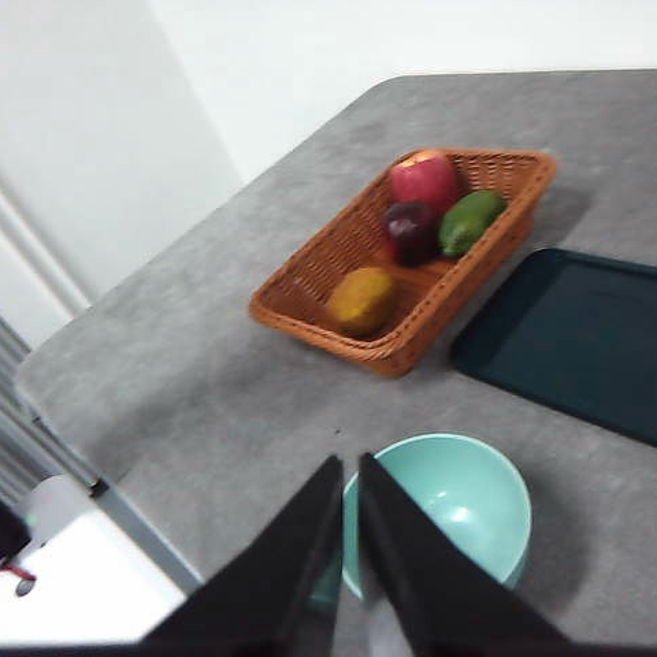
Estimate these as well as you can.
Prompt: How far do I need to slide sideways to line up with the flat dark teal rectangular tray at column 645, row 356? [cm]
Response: 22.0 to the right

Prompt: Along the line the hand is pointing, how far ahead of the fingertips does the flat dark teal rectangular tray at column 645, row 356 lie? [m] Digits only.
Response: 0.316

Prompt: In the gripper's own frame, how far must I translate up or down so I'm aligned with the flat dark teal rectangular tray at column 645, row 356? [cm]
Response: 11.5 down

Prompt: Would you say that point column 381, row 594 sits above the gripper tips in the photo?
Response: no

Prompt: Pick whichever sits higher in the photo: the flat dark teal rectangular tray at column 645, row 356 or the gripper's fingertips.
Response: the flat dark teal rectangular tray at column 645, row 356

